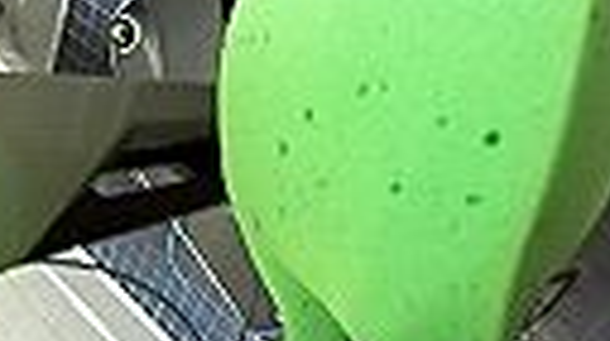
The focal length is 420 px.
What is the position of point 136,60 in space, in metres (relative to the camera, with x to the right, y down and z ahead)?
(-0.250, -0.165, 0.634)

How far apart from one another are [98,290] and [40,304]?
0.464 feet

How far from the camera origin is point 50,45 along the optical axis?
1186mm

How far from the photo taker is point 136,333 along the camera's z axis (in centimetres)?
112.6

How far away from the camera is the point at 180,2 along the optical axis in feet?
1.917

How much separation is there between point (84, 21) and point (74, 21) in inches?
1.58

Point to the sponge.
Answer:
(420, 156)

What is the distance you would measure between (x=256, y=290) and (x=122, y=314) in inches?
31.08

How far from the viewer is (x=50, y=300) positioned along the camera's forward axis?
1.106 m

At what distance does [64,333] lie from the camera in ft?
3.425

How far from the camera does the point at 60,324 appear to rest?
1.060 m

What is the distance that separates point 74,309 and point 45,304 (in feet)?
0.222

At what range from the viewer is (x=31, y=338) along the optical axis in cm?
99.7

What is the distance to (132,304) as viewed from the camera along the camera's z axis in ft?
3.913

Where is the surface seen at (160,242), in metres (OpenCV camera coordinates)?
(-0.365, 0.183, 1.083)
